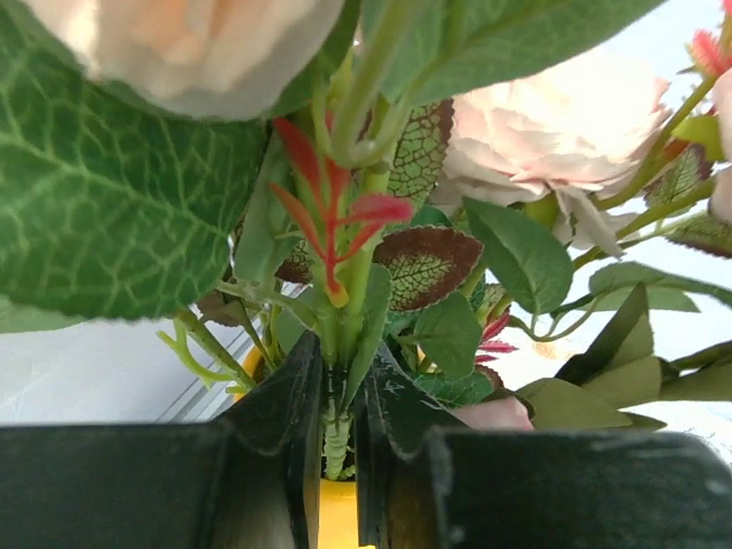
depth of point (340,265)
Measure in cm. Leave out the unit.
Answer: 10.4
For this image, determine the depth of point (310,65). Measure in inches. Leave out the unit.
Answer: 3.1
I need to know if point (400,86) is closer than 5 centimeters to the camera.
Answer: No.
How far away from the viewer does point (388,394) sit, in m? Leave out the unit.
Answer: 0.093
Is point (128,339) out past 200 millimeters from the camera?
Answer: Yes.
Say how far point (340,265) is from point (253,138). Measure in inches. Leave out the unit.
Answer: 1.3
